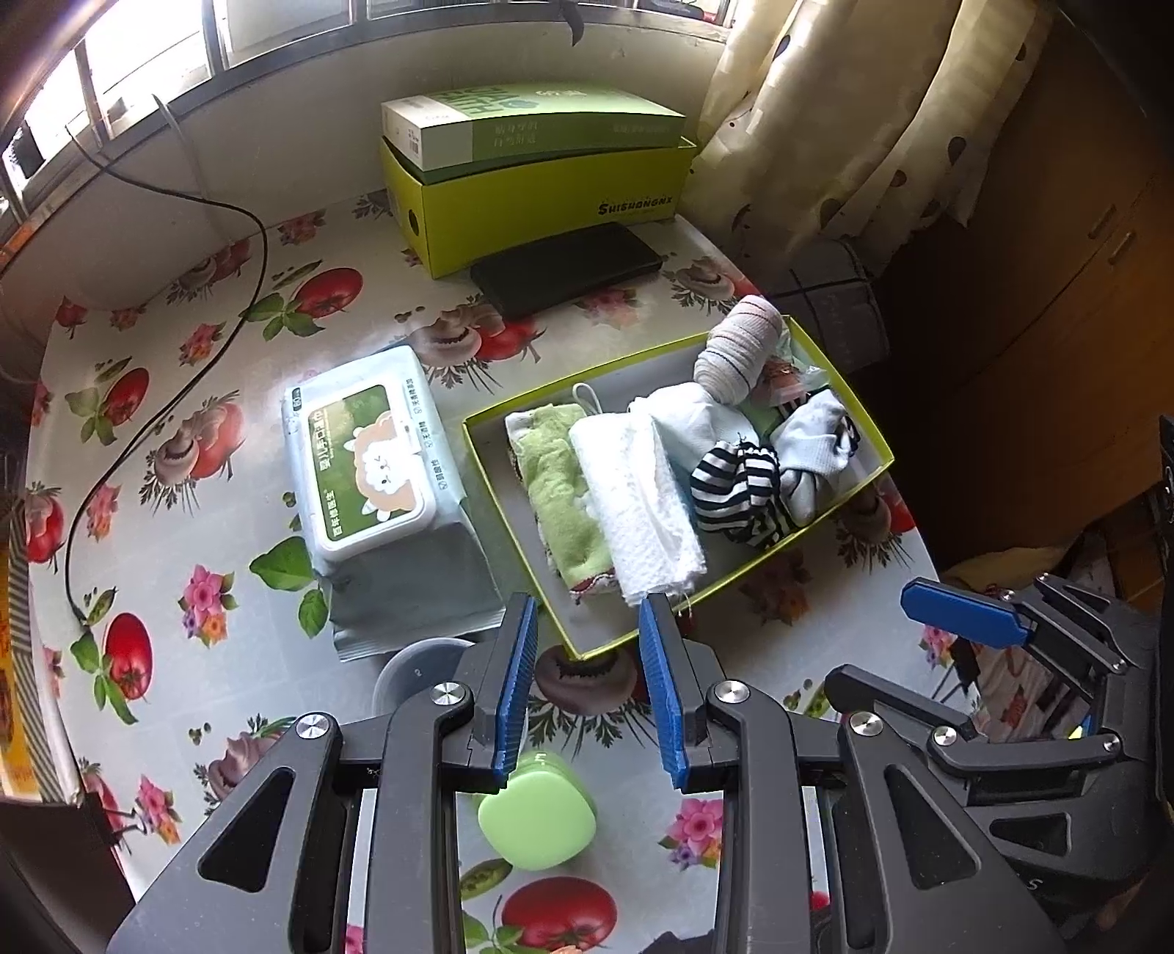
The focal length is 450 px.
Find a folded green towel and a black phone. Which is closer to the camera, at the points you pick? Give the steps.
Folded green towel: pixel (565, 505), depth ≈ 23.4 cm
Black phone: pixel (565, 267), depth ≈ 35.3 cm
Comparison: 23.4 < 35.3
Closer to the camera: folded green towel
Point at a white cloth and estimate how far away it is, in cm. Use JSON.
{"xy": [645, 514], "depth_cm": 21.6}
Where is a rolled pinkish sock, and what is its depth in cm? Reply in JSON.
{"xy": [741, 346], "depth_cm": 27.6}
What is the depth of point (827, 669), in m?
0.26
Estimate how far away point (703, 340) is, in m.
0.31
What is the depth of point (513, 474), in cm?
27.3
